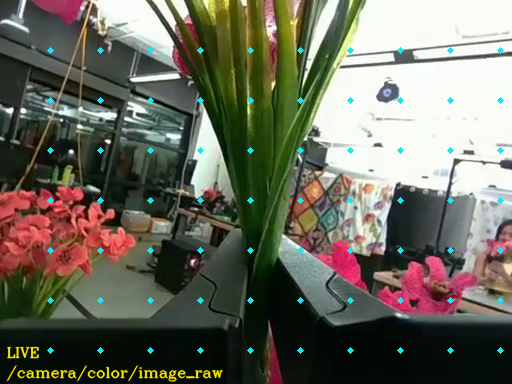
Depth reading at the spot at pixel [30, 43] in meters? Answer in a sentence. From where the picture was taken, the spot at pixel [30, 43] is about 3.918 metres away.
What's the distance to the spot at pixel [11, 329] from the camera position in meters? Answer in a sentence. The spot at pixel [11, 329] appears at a camera distance of 0.033 metres.
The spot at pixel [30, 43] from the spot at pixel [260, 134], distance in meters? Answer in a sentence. Measured in 3D, the distance from the spot at pixel [30, 43] to the spot at pixel [260, 134] is 5.013 metres.
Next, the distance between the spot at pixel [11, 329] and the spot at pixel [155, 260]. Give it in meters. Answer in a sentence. The segment joining the spot at pixel [11, 329] and the spot at pixel [155, 260] has a length of 4.641 metres.
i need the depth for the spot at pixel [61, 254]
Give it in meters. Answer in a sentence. The camera is separated from the spot at pixel [61, 254] by 0.314 metres.
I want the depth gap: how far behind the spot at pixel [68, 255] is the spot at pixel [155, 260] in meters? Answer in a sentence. The spot at pixel [155, 260] sits deeper in the scene than the spot at pixel [68, 255], by 4.093 metres.
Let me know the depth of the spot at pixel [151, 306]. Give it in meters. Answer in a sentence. The camera is separated from the spot at pixel [151, 306] by 3.098 metres.
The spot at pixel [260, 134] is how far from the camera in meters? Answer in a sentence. The spot at pixel [260, 134] sits 0.089 metres from the camera.
